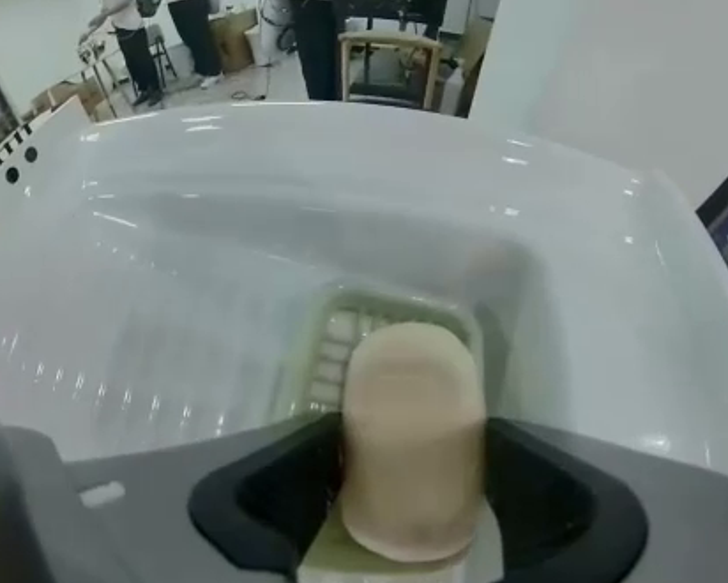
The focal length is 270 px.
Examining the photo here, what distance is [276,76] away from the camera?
6.788 feet

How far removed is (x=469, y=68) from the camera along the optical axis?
86.7cm

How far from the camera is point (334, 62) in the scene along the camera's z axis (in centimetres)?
104.1

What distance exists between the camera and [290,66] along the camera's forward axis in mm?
2137

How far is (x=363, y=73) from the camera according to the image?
1.247m
